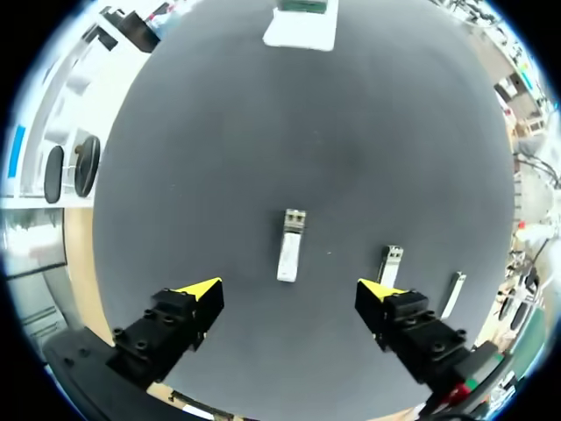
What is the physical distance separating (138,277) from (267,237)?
16.9 cm

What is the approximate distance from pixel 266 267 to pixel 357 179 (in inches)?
4.06

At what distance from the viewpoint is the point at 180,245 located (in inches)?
5.86

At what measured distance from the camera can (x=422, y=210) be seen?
13.8cm

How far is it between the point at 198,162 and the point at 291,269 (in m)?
0.123

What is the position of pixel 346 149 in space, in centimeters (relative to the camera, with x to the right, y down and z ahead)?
(4.8, -5.4, 14.2)

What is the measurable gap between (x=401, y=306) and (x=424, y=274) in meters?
0.122

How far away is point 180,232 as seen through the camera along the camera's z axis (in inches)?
5.86

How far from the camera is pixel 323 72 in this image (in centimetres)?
14.2

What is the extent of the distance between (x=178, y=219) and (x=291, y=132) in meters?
0.128

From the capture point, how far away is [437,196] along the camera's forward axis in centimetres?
13.7

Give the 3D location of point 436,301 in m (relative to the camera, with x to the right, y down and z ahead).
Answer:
(0.161, 0.095, 0.136)

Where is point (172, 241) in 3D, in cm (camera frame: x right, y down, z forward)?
(-11.1, 2.6, 14.9)

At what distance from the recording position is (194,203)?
0.486ft

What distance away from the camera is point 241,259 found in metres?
0.146

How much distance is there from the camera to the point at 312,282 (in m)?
0.143

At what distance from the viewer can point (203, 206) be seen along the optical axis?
0.148 m

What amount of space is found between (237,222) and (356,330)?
0.148m
